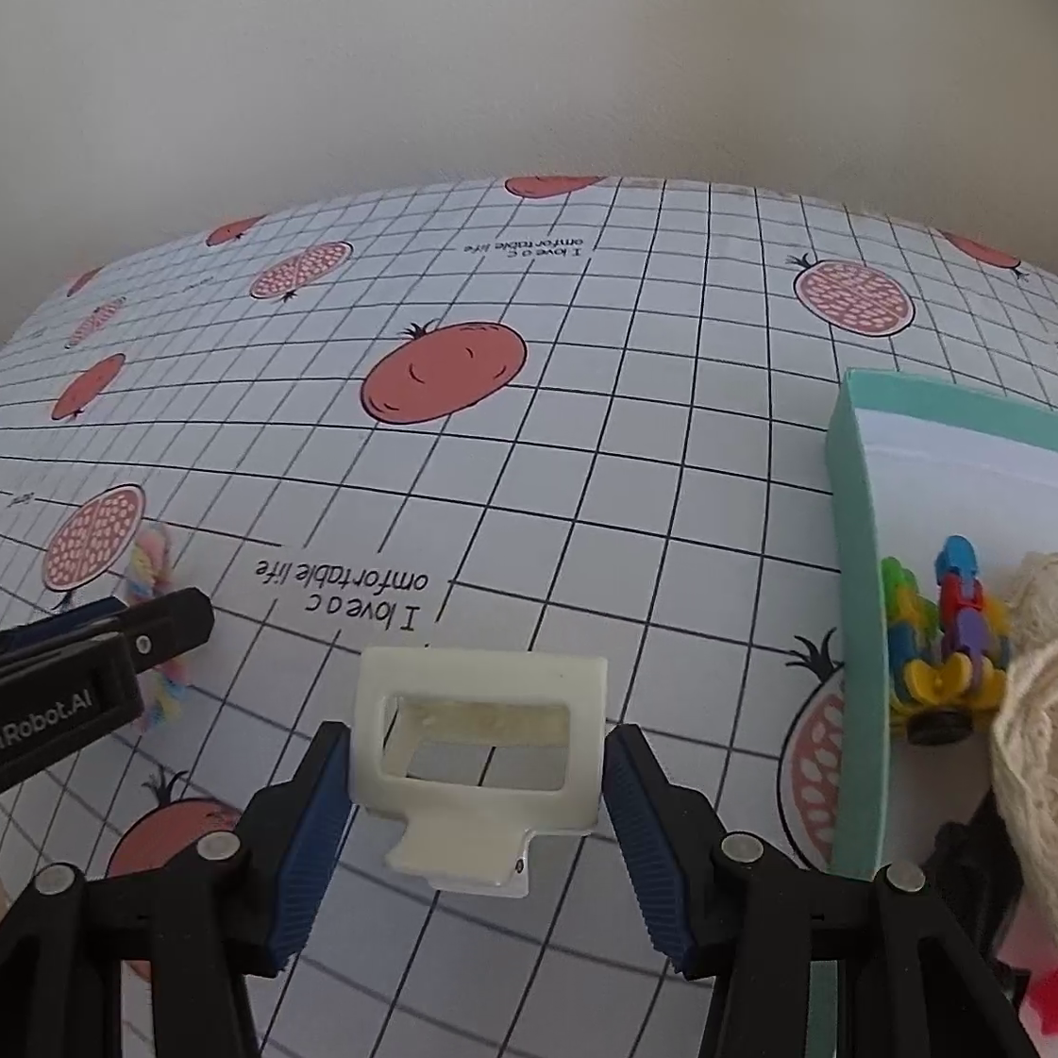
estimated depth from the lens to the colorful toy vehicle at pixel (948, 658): 3.5 inches
